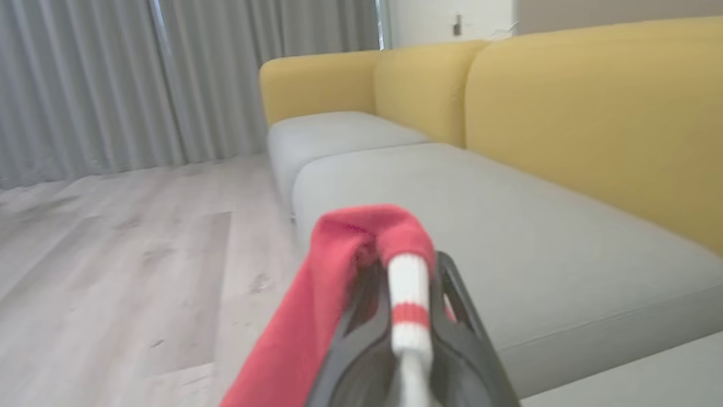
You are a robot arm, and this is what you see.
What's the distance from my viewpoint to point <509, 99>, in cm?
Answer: The depth is 125.2 cm.
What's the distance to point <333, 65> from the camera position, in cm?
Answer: Point <333, 65> sits about 262.4 cm away.
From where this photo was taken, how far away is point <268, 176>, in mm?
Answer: 2820 mm, roughly.
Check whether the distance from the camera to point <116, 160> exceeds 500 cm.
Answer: No.
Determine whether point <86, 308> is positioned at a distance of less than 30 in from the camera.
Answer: No.
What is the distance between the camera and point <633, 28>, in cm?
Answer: 88.8 cm from the camera.
